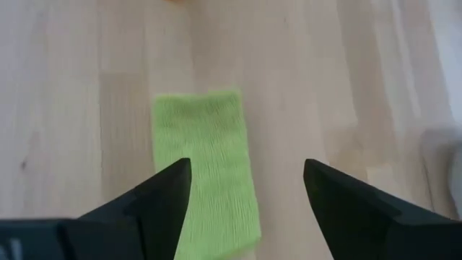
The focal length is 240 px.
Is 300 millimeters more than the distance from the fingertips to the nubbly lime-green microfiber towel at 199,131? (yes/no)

Yes.

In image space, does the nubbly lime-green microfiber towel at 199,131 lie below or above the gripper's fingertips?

Above.

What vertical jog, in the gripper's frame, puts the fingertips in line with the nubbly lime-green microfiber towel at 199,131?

32 millimeters down.

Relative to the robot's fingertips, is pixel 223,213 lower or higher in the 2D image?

Lower.

